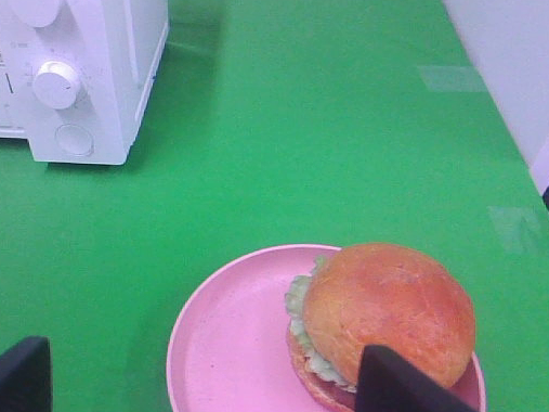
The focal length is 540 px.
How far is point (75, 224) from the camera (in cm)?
50.0
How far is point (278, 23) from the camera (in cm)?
74.6
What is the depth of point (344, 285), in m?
0.321
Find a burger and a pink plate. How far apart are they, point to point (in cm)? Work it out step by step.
Burger: at (382, 317), depth ~ 30.2 cm
Pink plate: at (240, 398), depth ~ 37.7 cm
Offset in the image plane ~ 10.0 cm
Depth offset = 37.7 - 30.2 = 7.5 cm
Total distance = sqrt(offset in the image plane**2 + depth offset**2) = sqrt(10.0**2 + 7.5**2) = 12.5 cm
